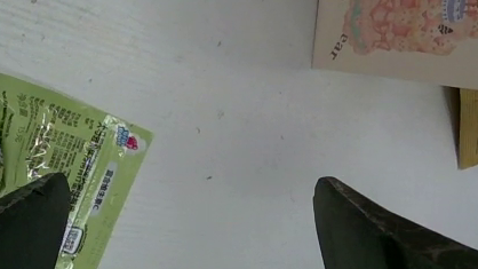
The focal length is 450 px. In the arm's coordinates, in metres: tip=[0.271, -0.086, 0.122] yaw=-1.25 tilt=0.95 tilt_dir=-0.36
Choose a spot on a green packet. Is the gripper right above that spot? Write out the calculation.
Green packet: at (45, 133)
Spot straight below the gripper: (69, 139)
Error right in the image ≈ -0.013 m
Error up in the image ≈ 0.005 m
Image right, in the arm's axes = (cos(yaw), sin(yaw)) = (cos(-1.25), sin(-1.25)) = (0.315, -0.949)
Image up, in the arm's axes = (-sin(yaw), cos(yaw)) = (0.949, 0.315)
Move = error right × image right + error up × image up = -0.013 × (0.315, -0.949) + 0.005 × (0.949, 0.315) = (0.001, 0.014) m
Target = tip + move = (0.271, -0.086) + (0.001, 0.014) = (0.272, -0.072) m
Distance to move = √(0.001² + 0.014²) = 0.014 m
Lined up (within 0.02 m)? 0.014 < 0.02, so yes
